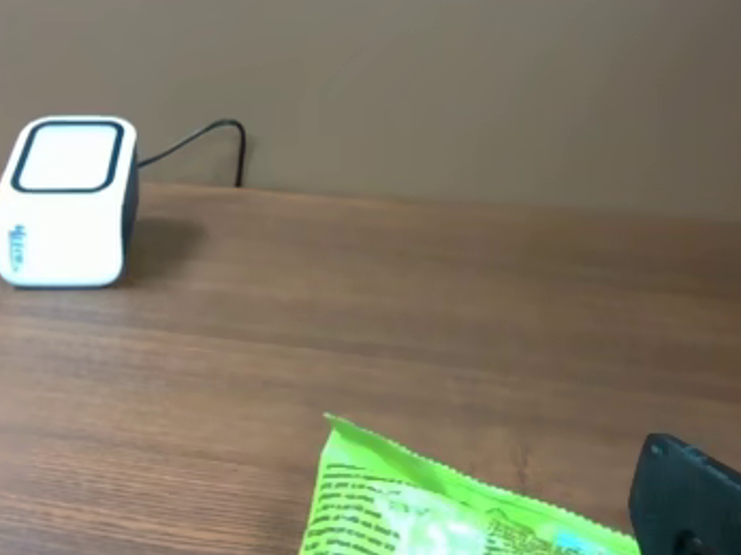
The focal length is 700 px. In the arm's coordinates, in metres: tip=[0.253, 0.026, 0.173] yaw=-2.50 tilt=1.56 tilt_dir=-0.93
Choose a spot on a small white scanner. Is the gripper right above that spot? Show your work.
Small white scanner: at (67, 201)
Where the gripper would land: below the image
Error right in the image ≈ -0.155 m
Error up in the image ≈ 0.356 m
Image right, in the arm's axes = (cos(yaw), sin(yaw)) = (cos(-2.50), sin(-2.50)) = (-0.801, -0.598)
Image up, in the arm's axes = (-sin(yaw), cos(yaw)) = (0.598, -0.801)
Move = error right × image right + error up × image up = -0.155 × (-0.801, -0.598) + 0.356 × (0.598, -0.801) = (0.337, -0.192) m
Goal = tip + move = (0.253, 0.026) + (0.337, -0.192) = (0.590, -0.166) m
Distance to move = √(0.337² + (-0.192)²) = 0.388 m
Lined up (within 0.02 m)? 0.388 ≥ 0.02, so no
